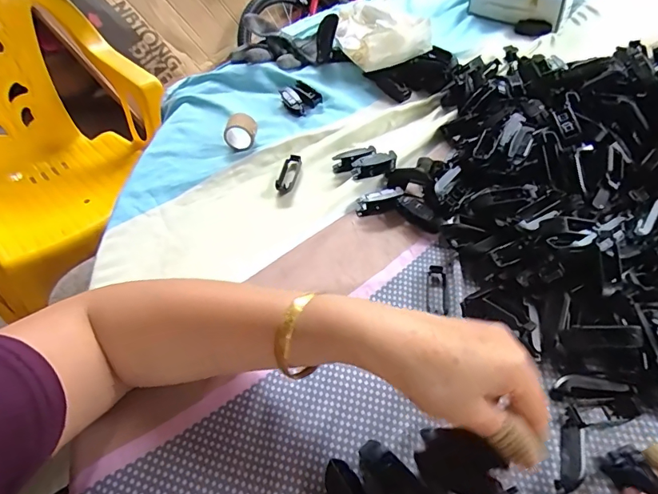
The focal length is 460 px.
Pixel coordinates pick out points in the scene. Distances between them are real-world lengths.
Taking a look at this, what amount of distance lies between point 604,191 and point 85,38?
1.333 meters

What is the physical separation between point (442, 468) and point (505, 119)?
0.336 meters

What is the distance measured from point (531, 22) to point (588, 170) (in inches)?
14.25

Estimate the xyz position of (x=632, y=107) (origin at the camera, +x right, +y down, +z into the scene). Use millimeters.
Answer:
(317, -145, 472)

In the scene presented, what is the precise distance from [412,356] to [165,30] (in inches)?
89.30

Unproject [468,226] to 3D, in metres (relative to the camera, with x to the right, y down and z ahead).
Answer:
(0.124, -0.017, 0.404)

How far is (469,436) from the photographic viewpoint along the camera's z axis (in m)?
0.290

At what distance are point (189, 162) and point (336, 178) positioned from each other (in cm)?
17.2

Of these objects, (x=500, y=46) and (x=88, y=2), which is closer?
(x=500, y=46)

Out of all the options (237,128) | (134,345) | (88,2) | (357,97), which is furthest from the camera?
(88,2)

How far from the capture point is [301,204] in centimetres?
47.2

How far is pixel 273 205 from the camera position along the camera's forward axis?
469 millimetres

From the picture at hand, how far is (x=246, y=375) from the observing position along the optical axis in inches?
13.41

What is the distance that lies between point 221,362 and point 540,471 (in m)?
0.222

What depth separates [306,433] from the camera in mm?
318

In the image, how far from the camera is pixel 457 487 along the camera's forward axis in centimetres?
27.9

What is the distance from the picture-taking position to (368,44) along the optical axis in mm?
590

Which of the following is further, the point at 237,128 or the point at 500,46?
the point at 500,46

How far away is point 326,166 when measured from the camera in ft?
1.645

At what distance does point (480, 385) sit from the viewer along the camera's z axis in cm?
24.4

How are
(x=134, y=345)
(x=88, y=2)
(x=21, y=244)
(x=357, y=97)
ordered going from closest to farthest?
(x=134, y=345) < (x=357, y=97) < (x=21, y=244) < (x=88, y=2)

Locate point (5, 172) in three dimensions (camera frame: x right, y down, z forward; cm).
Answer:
(-88.3, -20.2, 126.5)

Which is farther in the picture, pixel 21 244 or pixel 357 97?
pixel 21 244
